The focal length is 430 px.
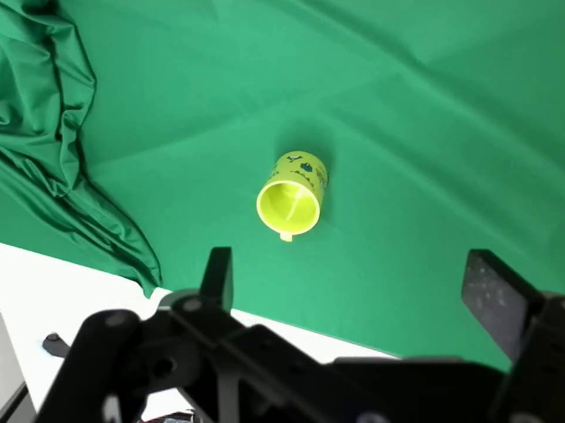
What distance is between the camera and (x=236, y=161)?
0.669 metres

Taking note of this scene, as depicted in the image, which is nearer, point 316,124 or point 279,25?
point 279,25

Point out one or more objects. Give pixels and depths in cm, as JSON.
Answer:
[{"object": "mug", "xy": [306, 171], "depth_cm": 58.7}]

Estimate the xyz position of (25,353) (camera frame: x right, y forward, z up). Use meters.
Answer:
(-0.691, 1.138, -0.384)

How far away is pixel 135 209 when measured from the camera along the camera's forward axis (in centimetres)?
76.6

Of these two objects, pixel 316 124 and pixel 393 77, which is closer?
pixel 393 77

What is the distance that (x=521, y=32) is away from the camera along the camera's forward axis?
1.633 ft

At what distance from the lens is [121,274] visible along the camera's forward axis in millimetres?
839

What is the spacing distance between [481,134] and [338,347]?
1.584ft

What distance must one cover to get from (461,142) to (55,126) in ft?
1.996

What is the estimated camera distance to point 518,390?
79 millimetres

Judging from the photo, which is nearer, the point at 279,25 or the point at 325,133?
the point at 279,25

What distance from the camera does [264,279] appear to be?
2.592 feet

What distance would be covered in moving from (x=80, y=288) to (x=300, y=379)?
0.966 m

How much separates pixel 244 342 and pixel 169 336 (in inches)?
1.08

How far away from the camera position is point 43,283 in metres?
0.949

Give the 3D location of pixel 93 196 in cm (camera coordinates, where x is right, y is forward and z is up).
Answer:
(-33.0, 74.6, 2.6)

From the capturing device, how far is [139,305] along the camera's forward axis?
91.3 cm
